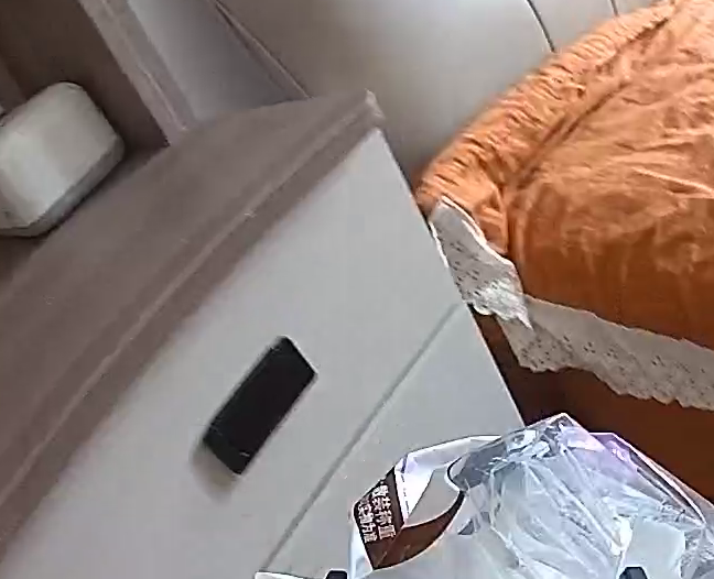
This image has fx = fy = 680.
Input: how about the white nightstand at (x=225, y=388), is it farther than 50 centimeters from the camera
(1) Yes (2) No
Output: 2
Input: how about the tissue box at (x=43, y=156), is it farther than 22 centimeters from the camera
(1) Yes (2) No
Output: 1
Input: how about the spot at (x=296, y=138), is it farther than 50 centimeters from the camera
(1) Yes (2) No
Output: 2
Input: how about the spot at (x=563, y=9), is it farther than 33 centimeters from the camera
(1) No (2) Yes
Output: 2
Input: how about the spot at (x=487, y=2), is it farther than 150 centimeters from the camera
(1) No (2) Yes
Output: 1
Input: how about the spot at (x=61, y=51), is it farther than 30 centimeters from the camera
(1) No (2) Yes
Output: 2
